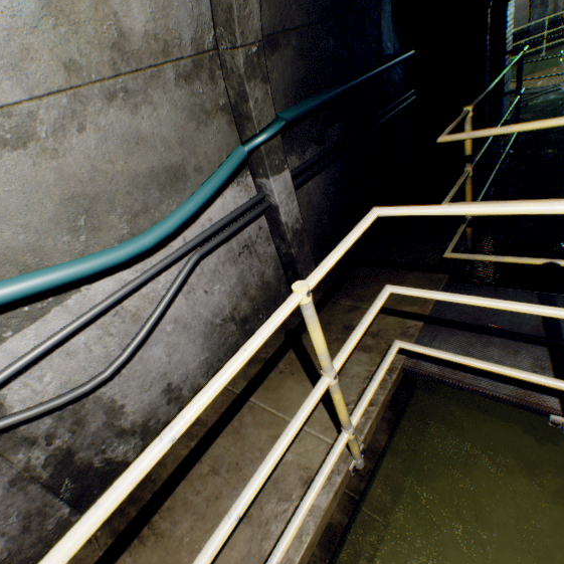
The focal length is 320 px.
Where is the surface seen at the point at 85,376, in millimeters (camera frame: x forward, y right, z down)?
(2003, -1261, 608)

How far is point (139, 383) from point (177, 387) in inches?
13.6

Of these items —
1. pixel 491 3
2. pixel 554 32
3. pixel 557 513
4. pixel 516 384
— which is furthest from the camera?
pixel 554 32

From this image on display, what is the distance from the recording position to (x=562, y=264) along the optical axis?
2344 millimetres

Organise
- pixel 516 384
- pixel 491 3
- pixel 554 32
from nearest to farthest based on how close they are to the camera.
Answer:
pixel 516 384 < pixel 491 3 < pixel 554 32

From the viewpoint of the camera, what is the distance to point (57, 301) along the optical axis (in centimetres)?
182

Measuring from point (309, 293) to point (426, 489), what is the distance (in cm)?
225

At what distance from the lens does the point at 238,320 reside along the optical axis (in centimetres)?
298

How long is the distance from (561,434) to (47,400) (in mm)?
3649

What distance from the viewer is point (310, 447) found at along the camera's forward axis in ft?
6.67

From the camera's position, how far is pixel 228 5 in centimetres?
207

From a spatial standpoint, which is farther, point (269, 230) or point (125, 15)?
point (269, 230)

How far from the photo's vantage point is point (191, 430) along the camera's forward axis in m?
2.40

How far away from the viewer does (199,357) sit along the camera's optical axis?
2.69 m

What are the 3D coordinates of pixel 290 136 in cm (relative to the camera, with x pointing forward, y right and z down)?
(316, 7, -142)

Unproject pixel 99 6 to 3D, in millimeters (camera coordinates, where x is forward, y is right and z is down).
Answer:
(1630, -951, -1426)

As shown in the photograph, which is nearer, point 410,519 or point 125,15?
point 125,15

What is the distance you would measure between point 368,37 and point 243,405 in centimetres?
435

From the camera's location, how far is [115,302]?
2.00m

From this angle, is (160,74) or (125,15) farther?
(160,74)

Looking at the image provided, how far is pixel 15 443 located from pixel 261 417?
1.48 meters

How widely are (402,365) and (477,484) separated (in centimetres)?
110

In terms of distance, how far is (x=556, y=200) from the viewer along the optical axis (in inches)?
84.9
